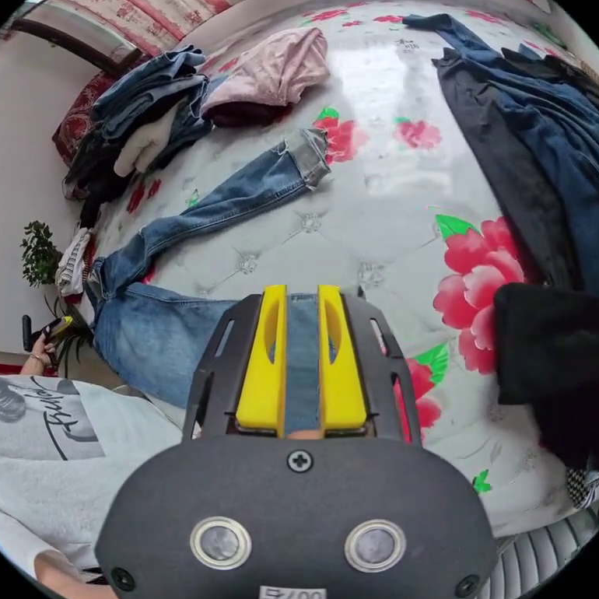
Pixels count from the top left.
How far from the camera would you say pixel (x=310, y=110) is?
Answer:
43.8 centimetres
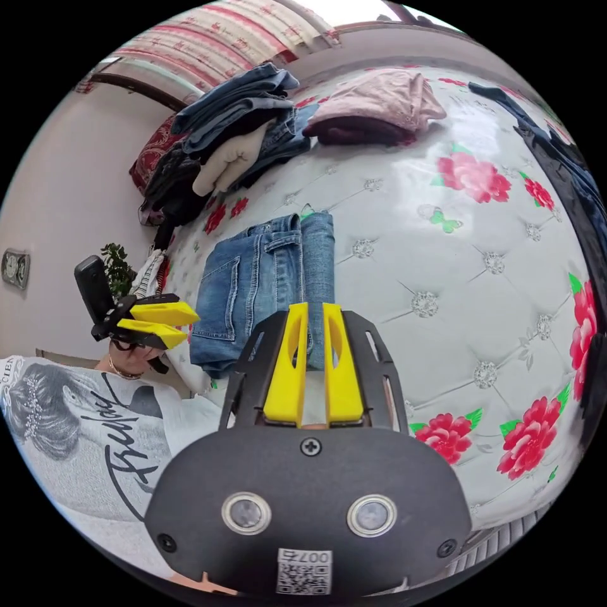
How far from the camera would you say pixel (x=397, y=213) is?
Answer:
28.1 centimetres
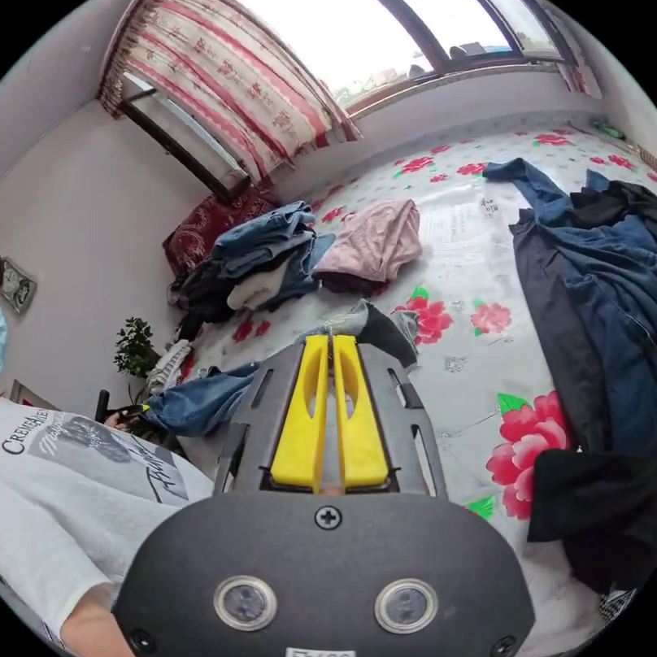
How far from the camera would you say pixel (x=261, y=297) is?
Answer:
107.7 centimetres
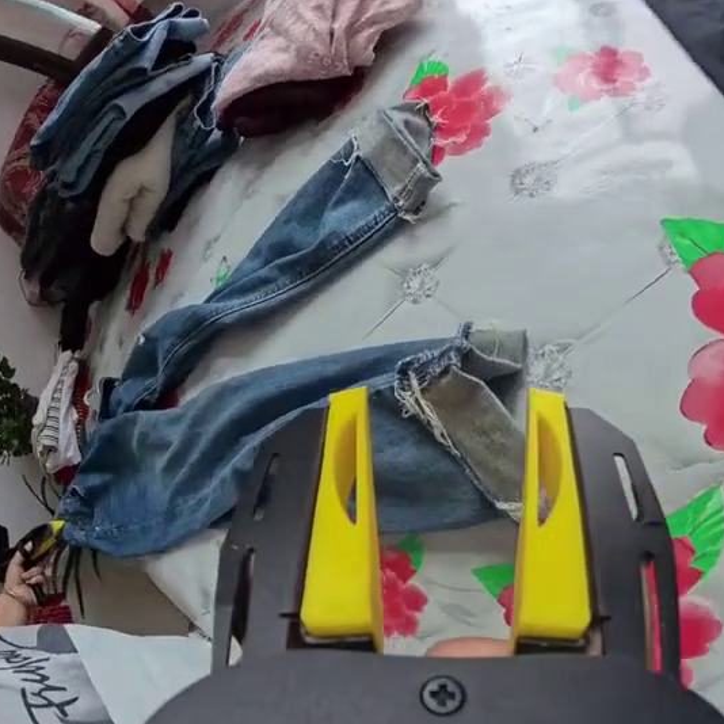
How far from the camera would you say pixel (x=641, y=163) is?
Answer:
23.5 centimetres
